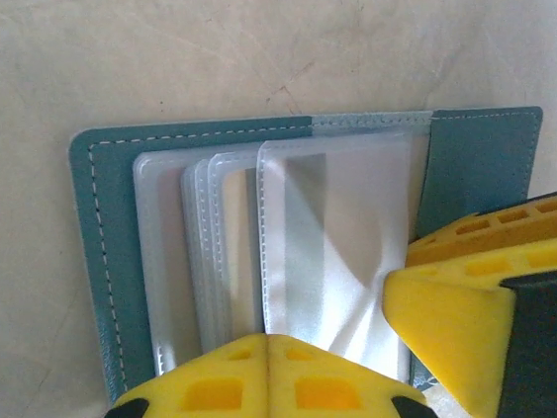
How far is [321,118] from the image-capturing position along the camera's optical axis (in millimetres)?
104

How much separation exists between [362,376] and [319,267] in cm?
3.4

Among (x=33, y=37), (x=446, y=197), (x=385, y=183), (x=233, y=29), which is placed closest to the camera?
(x=33, y=37)

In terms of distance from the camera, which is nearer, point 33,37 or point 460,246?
point 33,37

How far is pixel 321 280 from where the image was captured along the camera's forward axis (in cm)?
10.2

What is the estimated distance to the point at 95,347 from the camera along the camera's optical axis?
85 mm

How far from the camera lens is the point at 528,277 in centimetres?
8.3

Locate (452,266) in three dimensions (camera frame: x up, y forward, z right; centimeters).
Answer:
(-1.5, 10.3, 4.5)

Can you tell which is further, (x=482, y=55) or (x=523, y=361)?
(x=482, y=55)

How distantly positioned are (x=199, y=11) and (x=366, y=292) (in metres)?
0.084

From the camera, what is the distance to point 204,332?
3.59 inches

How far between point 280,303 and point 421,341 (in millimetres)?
39

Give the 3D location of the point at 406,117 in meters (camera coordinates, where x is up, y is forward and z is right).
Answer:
(0.028, 0.118, 0.038)

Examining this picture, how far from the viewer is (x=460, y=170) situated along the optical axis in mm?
137

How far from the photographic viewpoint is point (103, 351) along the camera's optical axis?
0.276ft

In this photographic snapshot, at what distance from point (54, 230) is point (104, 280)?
0.56 inches

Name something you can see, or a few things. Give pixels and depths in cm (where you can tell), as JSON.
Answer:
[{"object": "clear sleeves", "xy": [329, 239]}, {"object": "card holder", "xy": [103, 269], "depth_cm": 8.0}]

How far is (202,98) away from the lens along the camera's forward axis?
87mm
